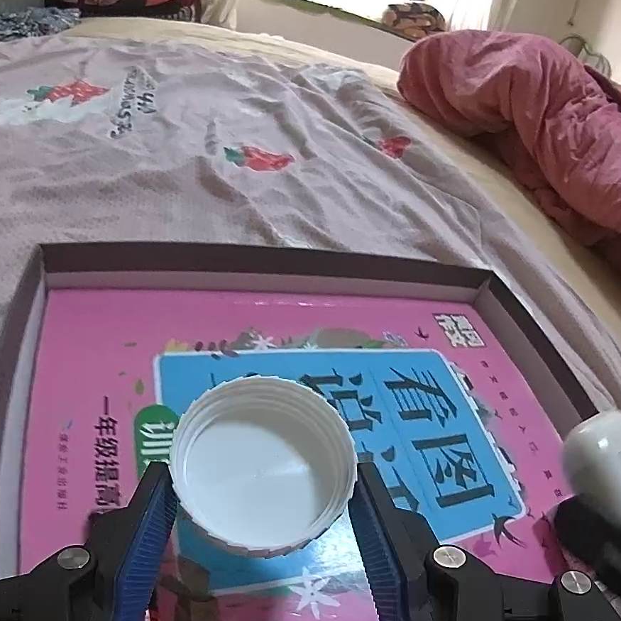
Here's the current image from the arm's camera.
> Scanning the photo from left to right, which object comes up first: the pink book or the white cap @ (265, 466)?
The pink book
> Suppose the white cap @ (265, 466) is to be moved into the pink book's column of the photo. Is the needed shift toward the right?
No
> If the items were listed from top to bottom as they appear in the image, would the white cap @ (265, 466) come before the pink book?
No
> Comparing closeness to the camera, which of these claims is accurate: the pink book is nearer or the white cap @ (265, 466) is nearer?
The white cap is nearer
